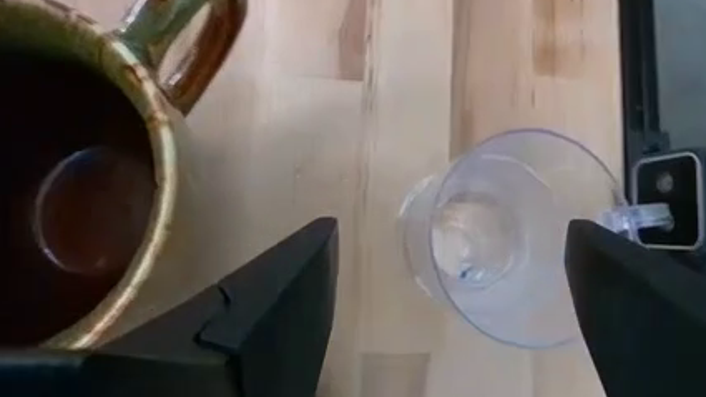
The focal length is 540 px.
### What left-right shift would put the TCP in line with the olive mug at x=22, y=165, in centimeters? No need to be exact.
Left by 16 cm.

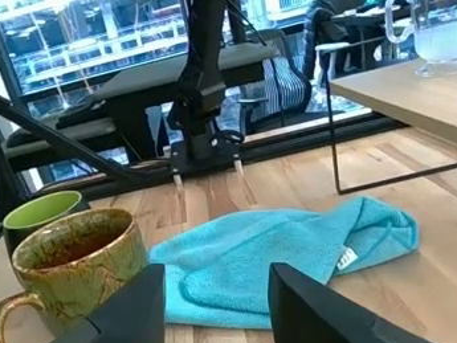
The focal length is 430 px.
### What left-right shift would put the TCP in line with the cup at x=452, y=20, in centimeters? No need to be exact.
Right by 25 cm.

